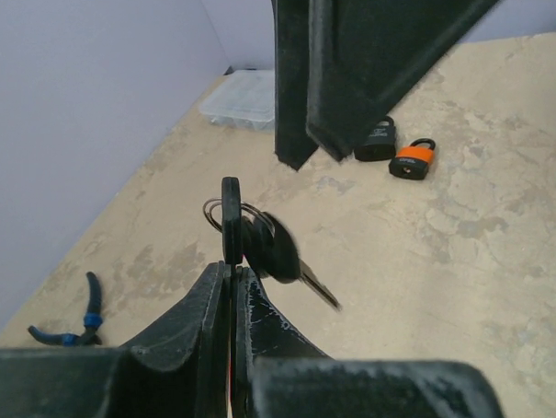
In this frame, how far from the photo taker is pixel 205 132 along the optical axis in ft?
2.62

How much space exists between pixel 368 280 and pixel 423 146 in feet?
0.71

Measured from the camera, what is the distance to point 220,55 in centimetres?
98.2

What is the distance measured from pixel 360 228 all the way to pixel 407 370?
466 millimetres

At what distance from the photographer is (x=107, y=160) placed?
73.8cm

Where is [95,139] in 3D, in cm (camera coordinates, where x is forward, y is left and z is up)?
(71.5, 34.1, 12.9)

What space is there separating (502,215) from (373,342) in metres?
0.20

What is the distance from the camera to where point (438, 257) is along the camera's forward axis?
1.401 feet

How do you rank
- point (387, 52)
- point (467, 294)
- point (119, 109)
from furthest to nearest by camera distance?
point (119, 109)
point (467, 294)
point (387, 52)

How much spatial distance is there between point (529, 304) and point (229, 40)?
85.0 cm

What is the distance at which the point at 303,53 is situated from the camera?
16.0 cm

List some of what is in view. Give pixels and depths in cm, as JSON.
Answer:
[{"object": "black padlock", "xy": [379, 145], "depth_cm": 54.3}, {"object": "keys", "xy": [273, 249], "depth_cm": 12.1}]

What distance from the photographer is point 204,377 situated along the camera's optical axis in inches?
2.74

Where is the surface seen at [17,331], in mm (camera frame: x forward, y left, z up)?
(578, 401, -188)

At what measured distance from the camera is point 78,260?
0.65 meters

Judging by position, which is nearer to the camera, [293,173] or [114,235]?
[293,173]

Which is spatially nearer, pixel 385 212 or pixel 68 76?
pixel 385 212

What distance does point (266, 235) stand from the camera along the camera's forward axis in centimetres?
12.0
